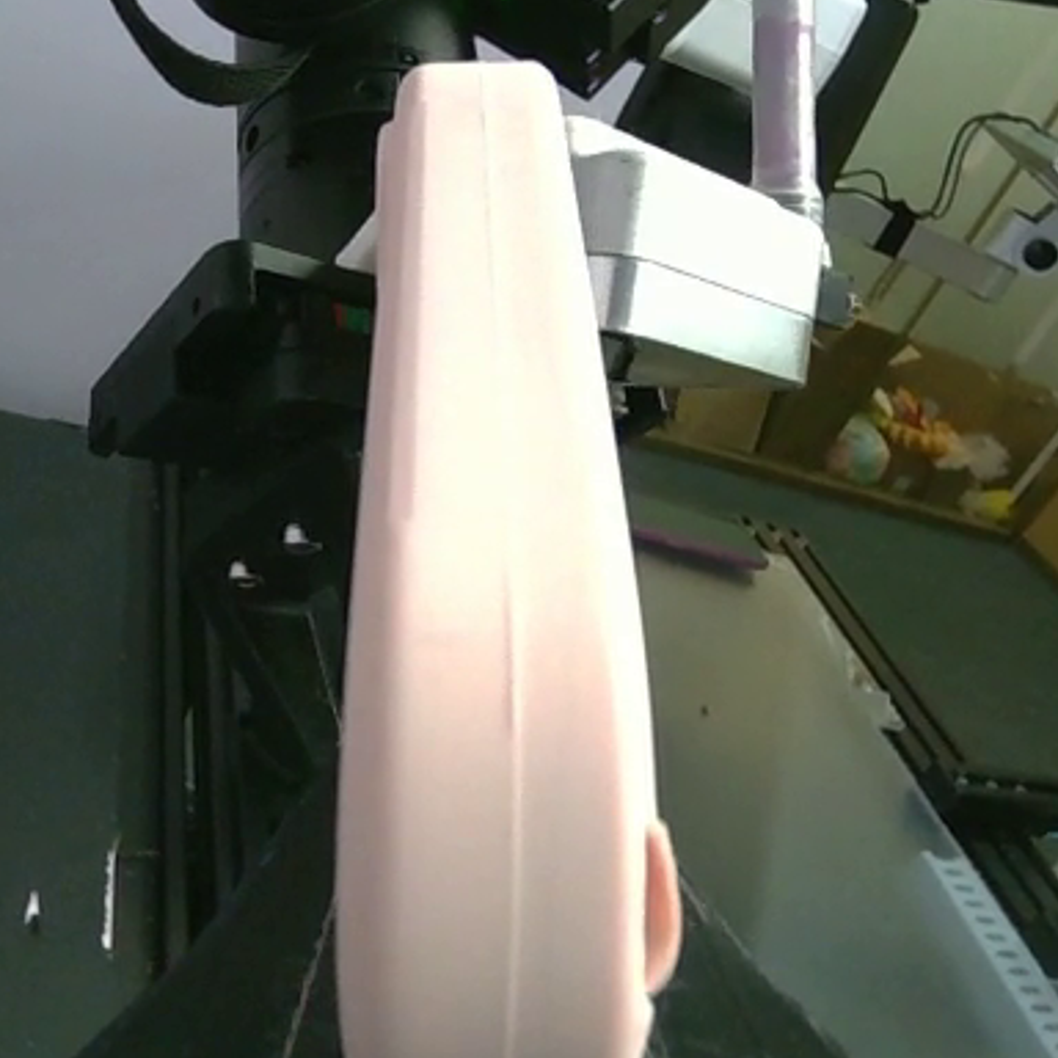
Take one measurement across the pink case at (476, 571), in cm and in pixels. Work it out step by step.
Physical size: about 1.7 cm
Edge pixels: (356, 571), (632, 571)
Apparent size = 632 - 356 = 276 px
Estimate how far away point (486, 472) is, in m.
0.069
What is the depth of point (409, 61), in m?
0.224
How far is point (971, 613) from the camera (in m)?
3.113
